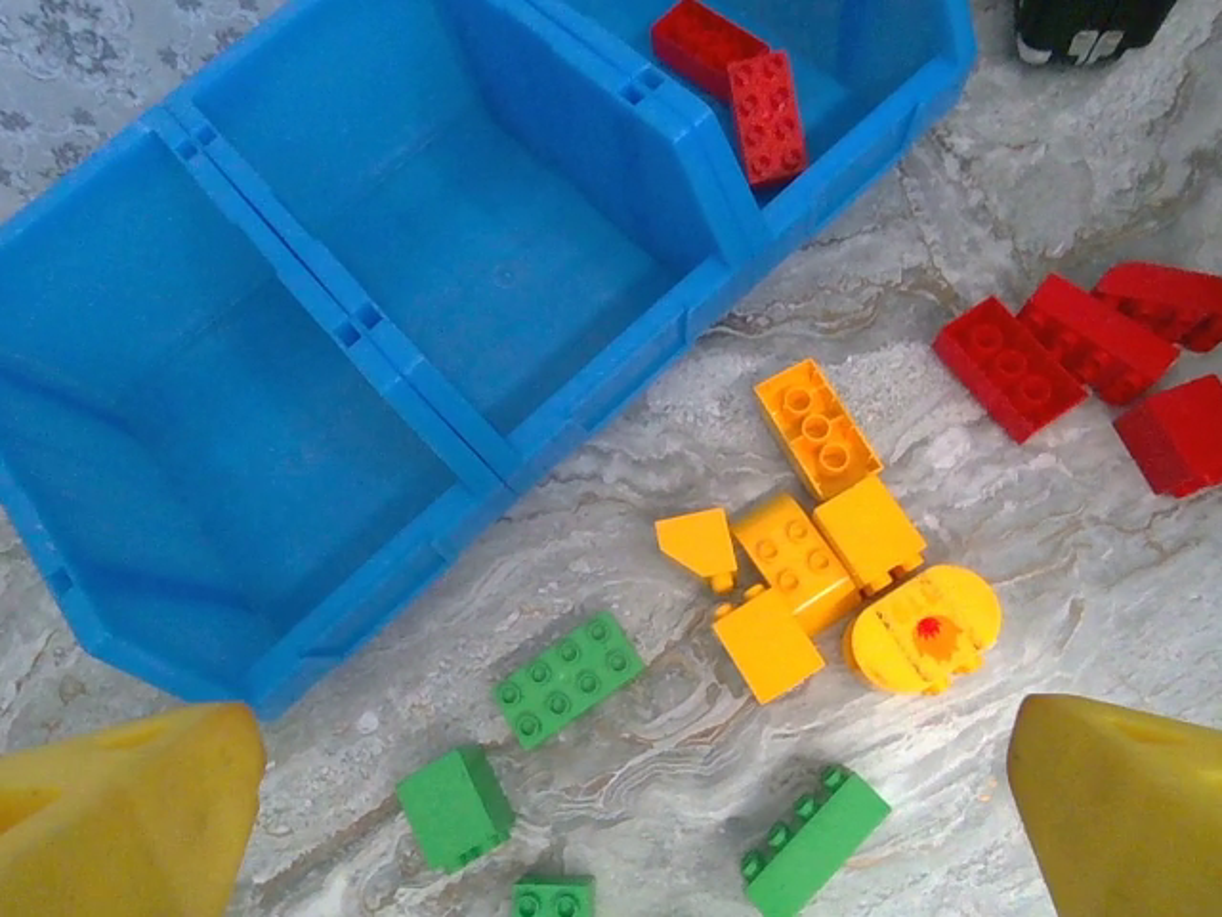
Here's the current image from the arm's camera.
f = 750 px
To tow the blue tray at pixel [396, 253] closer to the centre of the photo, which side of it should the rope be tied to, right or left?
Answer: right
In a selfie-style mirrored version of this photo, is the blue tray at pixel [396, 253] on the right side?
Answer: yes
